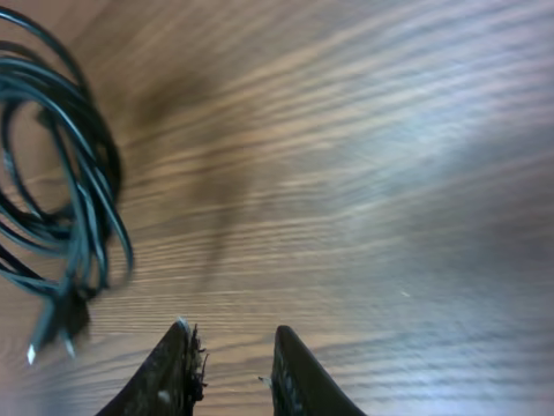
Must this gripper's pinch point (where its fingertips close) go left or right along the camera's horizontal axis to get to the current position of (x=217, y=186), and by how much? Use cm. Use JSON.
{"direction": "left", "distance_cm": 3.1}

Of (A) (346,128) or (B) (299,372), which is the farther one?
(A) (346,128)

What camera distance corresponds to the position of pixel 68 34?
28.6 cm

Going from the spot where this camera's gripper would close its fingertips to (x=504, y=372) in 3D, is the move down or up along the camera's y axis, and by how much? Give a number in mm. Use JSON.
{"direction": "down", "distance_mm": 46}

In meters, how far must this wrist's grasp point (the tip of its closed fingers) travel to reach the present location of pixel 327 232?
0.13

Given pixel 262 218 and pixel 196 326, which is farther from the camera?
pixel 196 326

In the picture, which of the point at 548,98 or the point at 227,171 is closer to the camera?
the point at 548,98

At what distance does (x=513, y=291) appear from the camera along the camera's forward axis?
18.5 cm

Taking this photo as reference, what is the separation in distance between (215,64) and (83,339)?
29.4 centimetres

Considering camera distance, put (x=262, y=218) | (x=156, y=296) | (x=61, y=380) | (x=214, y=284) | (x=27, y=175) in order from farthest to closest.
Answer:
1. (x=61, y=380)
2. (x=27, y=175)
3. (x=156, y=296)
4. (x=214, y=284)
5. (x=262, y=218)

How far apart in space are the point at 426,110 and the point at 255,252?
128mm

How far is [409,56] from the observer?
0.608ft

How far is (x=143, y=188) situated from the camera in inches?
11.00

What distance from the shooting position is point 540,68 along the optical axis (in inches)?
6.51

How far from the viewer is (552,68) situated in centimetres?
16.4

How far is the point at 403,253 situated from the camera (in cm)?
20.4

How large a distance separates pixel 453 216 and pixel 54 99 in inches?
8.09

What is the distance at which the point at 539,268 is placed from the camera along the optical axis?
179mm

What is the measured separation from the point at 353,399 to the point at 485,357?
0.08 meters

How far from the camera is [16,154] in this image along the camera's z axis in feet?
1.15

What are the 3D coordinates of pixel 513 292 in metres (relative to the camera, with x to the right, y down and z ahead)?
(0.110, 0.040, 0.185)

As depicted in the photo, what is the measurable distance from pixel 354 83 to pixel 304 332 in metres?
0.15

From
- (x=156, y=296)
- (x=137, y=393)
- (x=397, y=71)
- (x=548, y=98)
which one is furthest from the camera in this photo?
(x=156, y=296)

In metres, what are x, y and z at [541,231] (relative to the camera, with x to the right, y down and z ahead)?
(0.116, 0.010, 0.176)

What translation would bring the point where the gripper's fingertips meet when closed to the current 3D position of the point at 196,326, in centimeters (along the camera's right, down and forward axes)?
(-5.2, 5.6, 18.6)

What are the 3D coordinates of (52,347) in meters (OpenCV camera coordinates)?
(-0.244, 0.152, 0.383)

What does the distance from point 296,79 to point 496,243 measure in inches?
5.13
